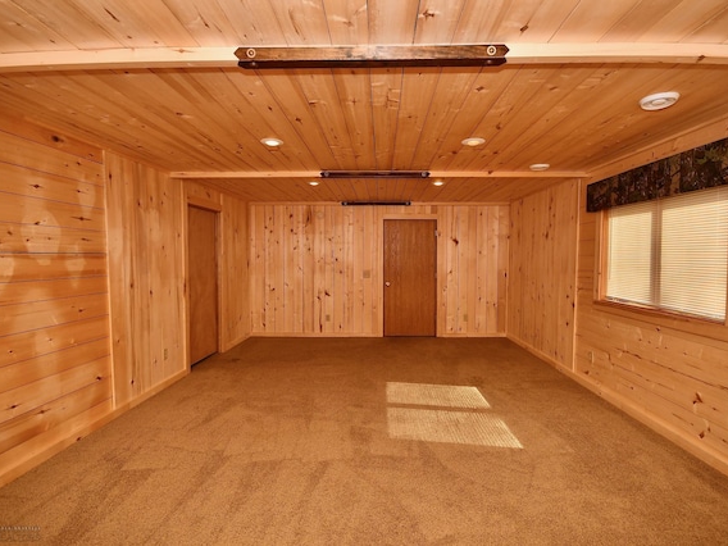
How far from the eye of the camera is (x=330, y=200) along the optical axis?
5304 millimetres

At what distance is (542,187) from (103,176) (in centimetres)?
467

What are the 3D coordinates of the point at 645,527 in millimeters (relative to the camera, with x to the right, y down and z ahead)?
(1384, 1249, 1586)

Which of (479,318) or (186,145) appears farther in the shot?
(479,318)

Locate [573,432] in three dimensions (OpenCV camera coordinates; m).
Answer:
(1.59, 1.21, 2.46)

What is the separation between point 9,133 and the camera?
209 cm

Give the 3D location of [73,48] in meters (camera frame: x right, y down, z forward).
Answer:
(-1.25, -0.97, 1.48)

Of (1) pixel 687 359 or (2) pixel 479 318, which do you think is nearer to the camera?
(1) pixel 687 359

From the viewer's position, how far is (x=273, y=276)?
5641 millimetres

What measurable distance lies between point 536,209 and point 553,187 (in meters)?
0.46

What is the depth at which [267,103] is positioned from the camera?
1.95m

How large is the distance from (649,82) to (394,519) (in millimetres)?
2565

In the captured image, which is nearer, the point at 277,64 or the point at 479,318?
the point at 277,64

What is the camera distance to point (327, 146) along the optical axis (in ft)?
8.89

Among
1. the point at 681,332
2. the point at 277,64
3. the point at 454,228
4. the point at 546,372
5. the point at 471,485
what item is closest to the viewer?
the point at 277,64

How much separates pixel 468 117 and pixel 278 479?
2.52m

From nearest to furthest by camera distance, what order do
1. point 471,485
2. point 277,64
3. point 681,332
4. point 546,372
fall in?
point 277,64, point 471,485, point 681,332, point 546,372

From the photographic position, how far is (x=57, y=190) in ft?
7.88

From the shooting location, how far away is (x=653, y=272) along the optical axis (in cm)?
260

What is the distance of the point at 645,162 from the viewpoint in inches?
103

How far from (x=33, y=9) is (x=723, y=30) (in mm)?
2615

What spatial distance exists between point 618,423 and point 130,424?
388 centimetres

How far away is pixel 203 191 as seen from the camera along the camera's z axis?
4.22 m
